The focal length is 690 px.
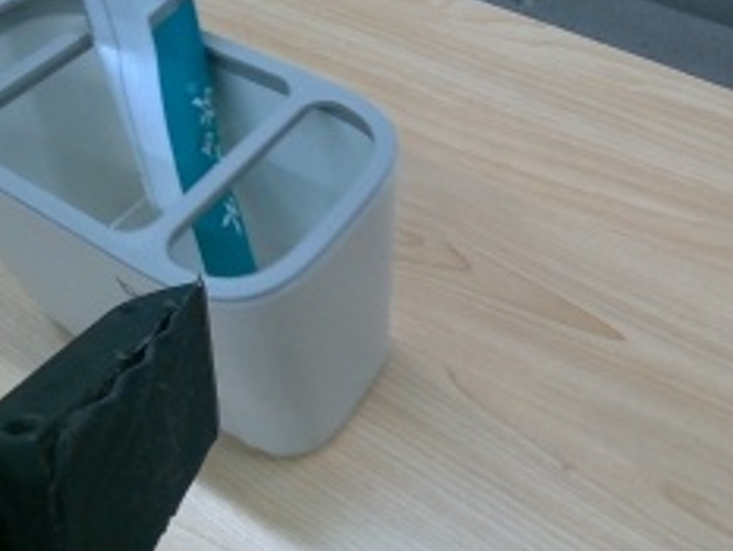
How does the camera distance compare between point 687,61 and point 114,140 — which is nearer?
point 114,140

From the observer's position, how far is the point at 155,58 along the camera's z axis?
207 mm

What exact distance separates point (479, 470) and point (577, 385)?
0.175ft

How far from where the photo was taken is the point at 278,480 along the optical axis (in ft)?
0.821

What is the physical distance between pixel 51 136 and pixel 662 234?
25.3 cm

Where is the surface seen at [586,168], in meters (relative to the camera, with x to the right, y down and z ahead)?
(0.112, -0.054, 0.336)

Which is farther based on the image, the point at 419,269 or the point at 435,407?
the point at 419,269

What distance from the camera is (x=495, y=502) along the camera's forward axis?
24.0 centimetres

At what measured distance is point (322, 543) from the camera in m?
0.236

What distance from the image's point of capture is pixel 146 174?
23.2cm

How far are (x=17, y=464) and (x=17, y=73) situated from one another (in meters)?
0.183

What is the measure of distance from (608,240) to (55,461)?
0.285 m

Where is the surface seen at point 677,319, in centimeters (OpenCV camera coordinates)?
(13.4, 1.9, 28.1)

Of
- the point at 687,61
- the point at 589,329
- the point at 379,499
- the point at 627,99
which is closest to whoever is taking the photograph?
the point at 379,499

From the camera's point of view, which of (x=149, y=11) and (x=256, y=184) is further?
(x=256, y=184)

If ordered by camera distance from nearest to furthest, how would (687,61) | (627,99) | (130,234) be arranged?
(130,234) < (627,99) < (687,61)

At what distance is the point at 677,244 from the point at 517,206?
0.077 meters

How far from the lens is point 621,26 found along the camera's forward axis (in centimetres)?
137.3

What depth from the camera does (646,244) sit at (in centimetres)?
30.5

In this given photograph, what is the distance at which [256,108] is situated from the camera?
0.220 meters

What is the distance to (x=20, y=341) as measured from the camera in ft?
0.959

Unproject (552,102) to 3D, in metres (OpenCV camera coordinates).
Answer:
(0.102, -0.095, 0.366)
